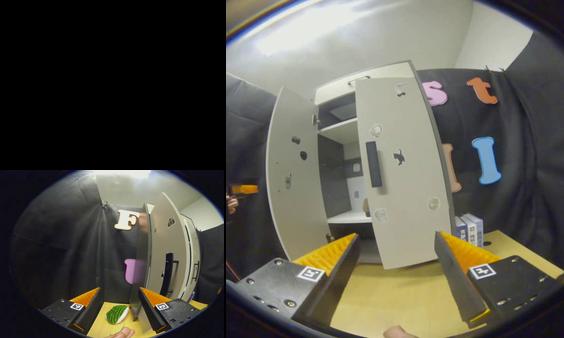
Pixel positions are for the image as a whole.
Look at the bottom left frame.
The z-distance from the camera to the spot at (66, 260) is 352 millimeters.
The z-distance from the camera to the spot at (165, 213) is 197 millimeters.
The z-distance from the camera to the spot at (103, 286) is 712 millimeters.
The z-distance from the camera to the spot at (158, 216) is 272 millimeters.
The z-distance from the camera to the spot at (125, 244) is 729 millimeters.
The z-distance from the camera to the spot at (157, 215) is 286 millimeters.
